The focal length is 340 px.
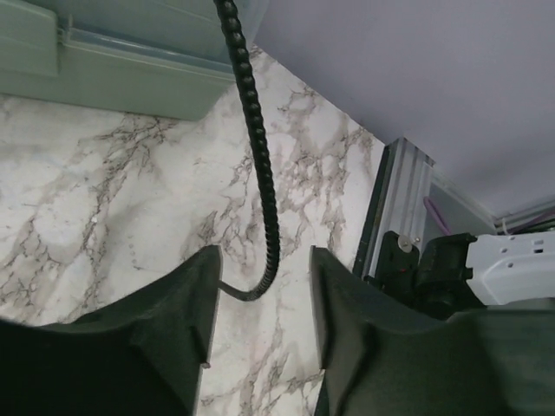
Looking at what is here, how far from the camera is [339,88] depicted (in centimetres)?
58.7

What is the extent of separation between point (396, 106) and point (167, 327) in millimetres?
593

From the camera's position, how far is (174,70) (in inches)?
12.85

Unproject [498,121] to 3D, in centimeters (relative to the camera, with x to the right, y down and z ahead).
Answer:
(35.2, -14.6, 54.3)

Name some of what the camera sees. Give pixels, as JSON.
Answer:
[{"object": "cable", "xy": [261, 173]}]

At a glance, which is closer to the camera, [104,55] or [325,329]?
[325,329]

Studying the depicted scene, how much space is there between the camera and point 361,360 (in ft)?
0.204

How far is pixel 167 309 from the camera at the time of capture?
0.267 ft

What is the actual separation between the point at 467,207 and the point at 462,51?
1.018 feet

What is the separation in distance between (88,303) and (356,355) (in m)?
0.323

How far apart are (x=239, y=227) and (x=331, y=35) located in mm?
339

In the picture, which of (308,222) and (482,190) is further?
(482,190)

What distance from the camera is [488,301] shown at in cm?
35.3

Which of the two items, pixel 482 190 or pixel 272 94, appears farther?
pixel 482 190

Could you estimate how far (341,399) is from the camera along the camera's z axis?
0.272ft

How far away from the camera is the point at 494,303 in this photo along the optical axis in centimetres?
35.3

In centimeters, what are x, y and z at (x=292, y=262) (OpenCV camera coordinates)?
(1.6, 6.4, 43.9)

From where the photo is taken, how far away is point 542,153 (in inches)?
21.86
